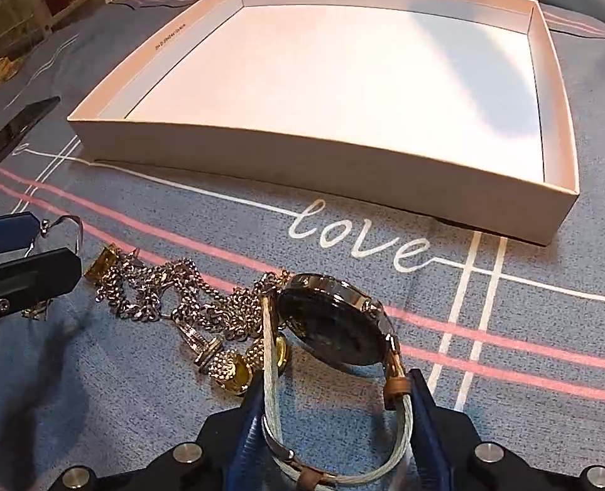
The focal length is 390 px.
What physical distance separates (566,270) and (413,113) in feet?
0.416

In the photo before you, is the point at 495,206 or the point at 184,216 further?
the point at 184,216

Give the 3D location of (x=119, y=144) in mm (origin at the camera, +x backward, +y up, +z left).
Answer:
(-222, 66, 117)

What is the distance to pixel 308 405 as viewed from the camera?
0.447 ft

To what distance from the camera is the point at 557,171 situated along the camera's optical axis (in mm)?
159

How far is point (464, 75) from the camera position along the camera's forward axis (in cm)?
23.7

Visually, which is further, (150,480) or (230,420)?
(230,420)

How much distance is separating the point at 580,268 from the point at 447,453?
0.130m

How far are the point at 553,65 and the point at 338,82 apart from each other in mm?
144

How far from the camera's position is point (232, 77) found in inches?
10.61

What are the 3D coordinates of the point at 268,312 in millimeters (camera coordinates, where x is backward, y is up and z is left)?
(-122, -21, 11)

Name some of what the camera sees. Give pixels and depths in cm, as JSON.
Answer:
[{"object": "wristwatch", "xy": [329, 326], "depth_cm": 12.0}]

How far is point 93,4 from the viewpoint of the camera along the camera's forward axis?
0.863 m

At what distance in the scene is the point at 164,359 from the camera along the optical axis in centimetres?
15.4

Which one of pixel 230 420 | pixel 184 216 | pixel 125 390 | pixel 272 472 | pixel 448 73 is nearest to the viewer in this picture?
pixel 230 420

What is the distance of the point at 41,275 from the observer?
0.121 meters

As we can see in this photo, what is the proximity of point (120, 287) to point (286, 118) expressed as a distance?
13.7 cm

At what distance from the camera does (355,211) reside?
0.184m
